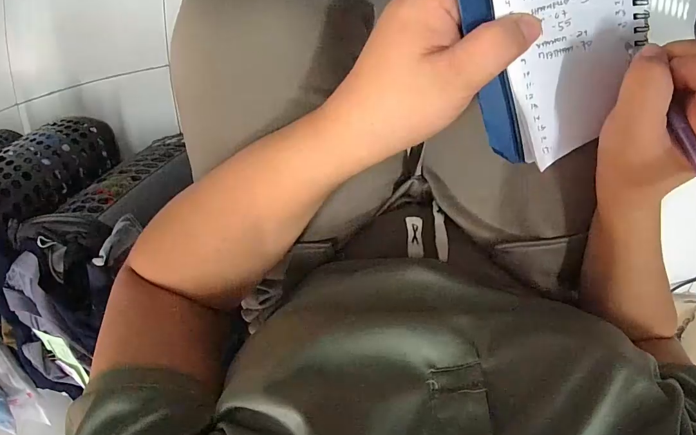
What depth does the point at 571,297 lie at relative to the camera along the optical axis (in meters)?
0.286

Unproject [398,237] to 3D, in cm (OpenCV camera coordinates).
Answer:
(3.7, 1.5, 29.2)

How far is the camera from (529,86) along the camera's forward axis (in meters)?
0.173

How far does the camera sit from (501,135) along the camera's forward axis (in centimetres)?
19.6

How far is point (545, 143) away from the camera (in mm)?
189

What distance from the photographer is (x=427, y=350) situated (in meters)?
0.187

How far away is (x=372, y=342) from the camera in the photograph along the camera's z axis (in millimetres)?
185

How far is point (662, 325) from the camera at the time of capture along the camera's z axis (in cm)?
22.9

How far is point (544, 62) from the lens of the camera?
166 millimetres

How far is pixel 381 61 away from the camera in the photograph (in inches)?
6.53
